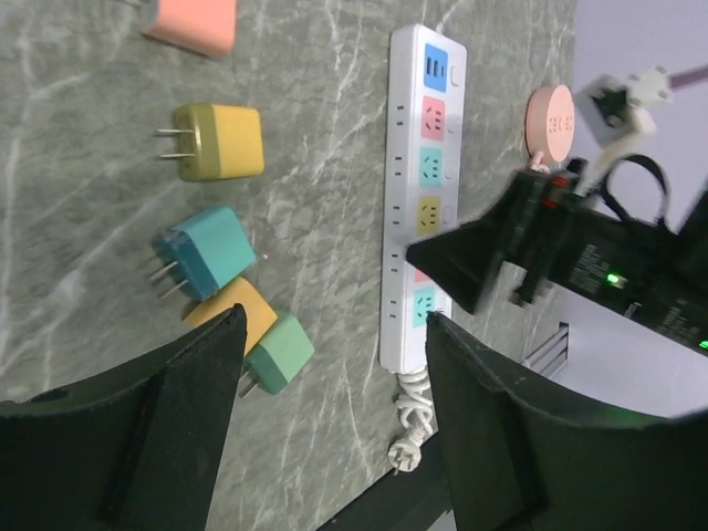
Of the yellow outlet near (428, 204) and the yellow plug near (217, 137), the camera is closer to the yellow plug.
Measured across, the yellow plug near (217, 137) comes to 48 millimeters.
